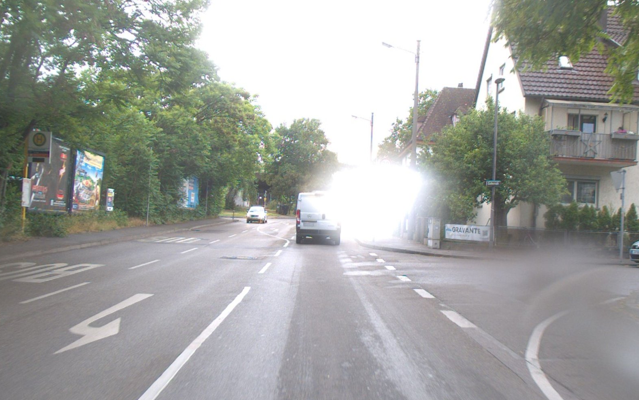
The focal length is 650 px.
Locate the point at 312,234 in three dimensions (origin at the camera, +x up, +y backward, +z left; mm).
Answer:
(-1451, -28609, 303)

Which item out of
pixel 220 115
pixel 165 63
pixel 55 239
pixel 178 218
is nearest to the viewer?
pixel 165 63

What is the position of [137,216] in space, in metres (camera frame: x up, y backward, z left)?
(-0.86, -35.74, 9.90)

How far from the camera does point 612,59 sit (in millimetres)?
14703

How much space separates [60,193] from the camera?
1009 inches

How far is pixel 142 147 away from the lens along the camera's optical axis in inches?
1386

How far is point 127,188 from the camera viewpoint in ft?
115

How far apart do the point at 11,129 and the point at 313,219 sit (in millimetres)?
12452

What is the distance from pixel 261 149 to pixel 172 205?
46.2 feet

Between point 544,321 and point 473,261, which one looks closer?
point 544,321

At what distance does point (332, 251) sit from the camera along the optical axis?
2596cm

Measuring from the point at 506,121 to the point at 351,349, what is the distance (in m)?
20.2

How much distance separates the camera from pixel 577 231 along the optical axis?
78.8 feet

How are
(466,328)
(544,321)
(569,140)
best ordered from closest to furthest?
(466,328)
(544,321)
(569,140)

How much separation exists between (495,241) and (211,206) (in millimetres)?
35364

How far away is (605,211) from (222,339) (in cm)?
2418

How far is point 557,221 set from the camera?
966 inches

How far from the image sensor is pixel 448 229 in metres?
26.4

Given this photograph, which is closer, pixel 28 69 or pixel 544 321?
pixel 544 321

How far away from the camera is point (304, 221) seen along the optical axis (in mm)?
28558

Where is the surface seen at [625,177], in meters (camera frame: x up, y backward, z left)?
(0.90, -28.04, -13.20)

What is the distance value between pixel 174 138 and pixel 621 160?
82.0 ft

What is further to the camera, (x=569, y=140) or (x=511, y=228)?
(x=569, y=140)
